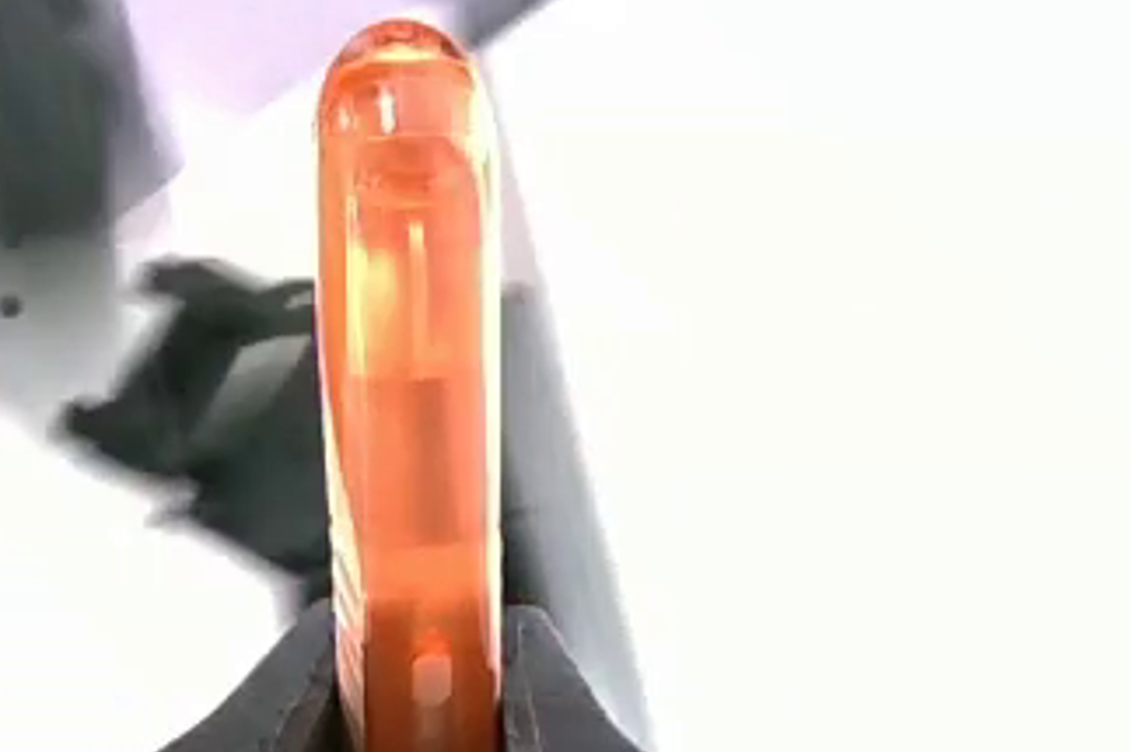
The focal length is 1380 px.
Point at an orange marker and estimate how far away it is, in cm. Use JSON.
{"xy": [407, 141], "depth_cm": 9.6}
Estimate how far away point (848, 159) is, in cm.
47.5
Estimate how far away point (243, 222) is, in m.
0.668
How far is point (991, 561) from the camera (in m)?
0.383
